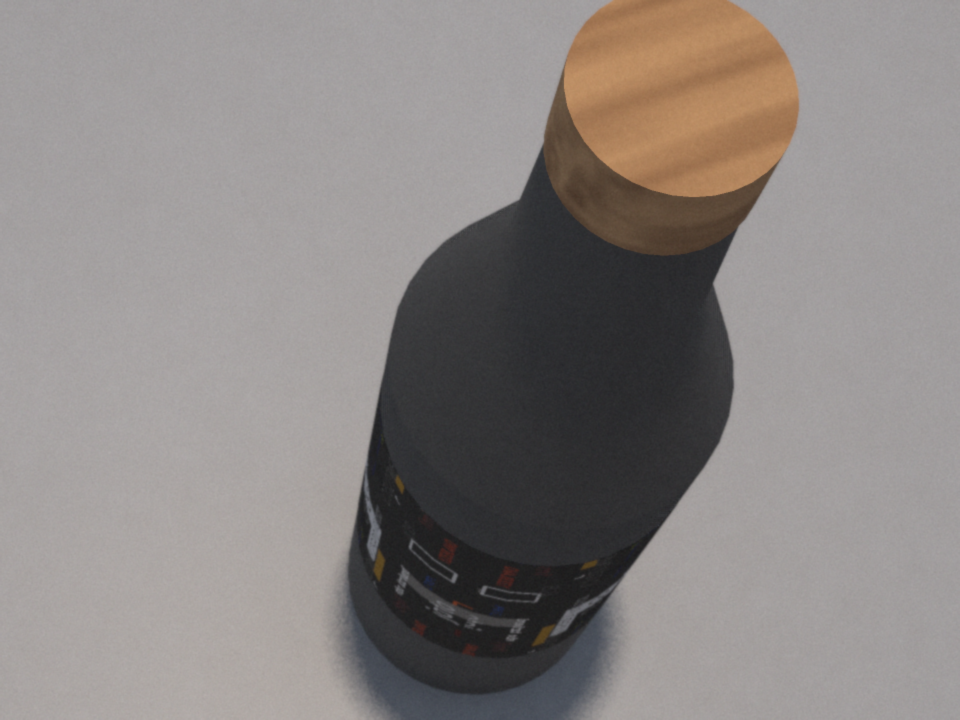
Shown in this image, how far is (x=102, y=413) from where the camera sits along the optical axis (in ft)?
1.463

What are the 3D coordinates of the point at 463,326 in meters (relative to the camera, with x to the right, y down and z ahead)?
(-0.003, -0.005, 0.287)

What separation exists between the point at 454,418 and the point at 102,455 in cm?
17.1

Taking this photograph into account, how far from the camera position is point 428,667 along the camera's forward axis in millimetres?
415

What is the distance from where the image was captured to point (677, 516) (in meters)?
0.454

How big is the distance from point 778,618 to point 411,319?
179 mm

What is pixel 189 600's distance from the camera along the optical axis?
1.416ft

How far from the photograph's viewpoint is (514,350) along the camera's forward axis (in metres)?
0.278

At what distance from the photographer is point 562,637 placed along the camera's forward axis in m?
0.392

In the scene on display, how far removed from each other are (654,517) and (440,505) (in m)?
0.037

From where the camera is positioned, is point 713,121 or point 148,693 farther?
point 148,693

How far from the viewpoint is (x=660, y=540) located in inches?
17.75

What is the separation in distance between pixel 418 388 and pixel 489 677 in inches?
5.15

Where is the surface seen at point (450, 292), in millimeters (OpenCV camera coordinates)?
(-5, -11, 293)

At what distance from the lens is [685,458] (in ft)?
0.992

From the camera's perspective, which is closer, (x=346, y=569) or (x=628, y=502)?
(x=628, y=502)

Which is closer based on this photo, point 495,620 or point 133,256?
point 495,620
